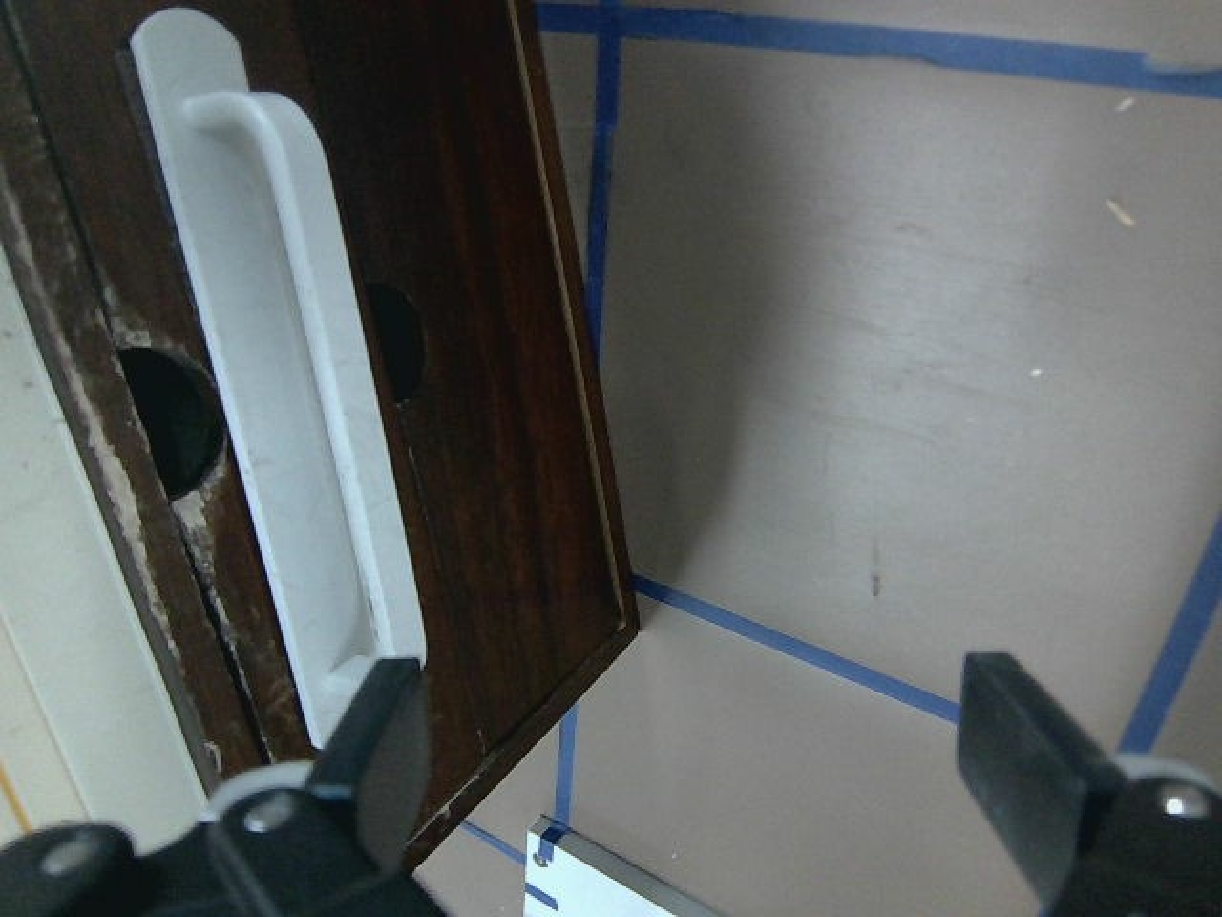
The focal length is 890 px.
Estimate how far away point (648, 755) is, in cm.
45.5
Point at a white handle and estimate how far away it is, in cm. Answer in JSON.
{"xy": [239, 151], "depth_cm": 21.8}
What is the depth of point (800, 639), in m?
0.38
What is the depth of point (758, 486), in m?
0.36
